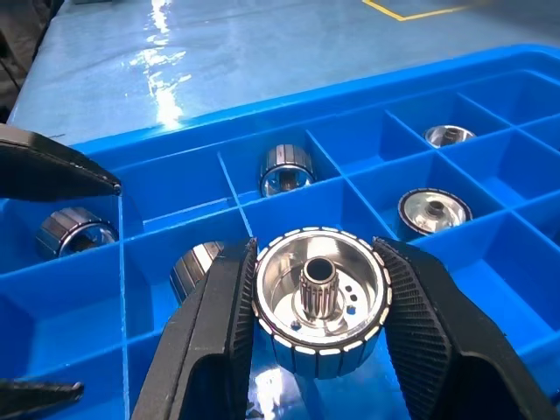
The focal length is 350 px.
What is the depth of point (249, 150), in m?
0.193
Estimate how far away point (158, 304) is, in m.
0.163
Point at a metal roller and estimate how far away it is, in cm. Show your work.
Position in the image: (322, 302)
Opposite edges: (314, 377), (329, 228)
Apparent size = sqrt((329 - 314)^2 + (377 - 228)^2) = 150 px
Physical size ≈ 3.8 cm
Depth = focal length * physical size / apparent size = 350 * 3.8 / 150 = 8.9 cm
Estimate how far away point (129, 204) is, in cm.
17.6
